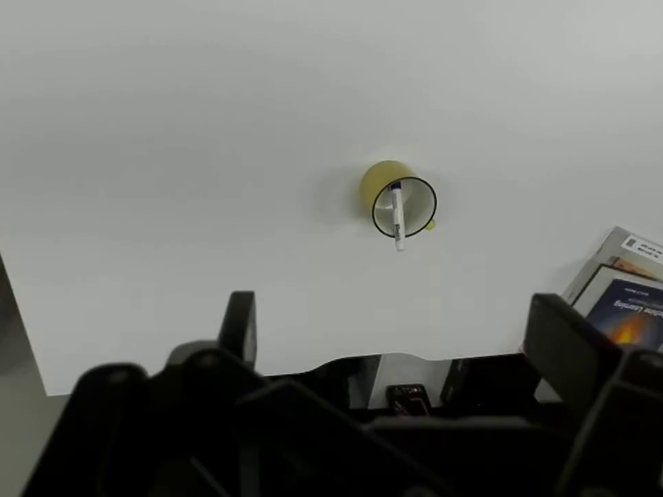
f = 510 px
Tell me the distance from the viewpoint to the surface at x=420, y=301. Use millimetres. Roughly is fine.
945 millimeters.
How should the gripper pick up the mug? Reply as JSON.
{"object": "mug", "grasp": "grip the rim or sides gently", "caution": "keep it steady so the contents don't fall out"}
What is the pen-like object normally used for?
Writing or drawing
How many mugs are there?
There is one mug.
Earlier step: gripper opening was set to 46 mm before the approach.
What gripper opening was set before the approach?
The gripper opening was set to 46 mm.
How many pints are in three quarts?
There are six pints in three quarts.
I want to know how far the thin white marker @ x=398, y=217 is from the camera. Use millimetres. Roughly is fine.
751 millimeters.
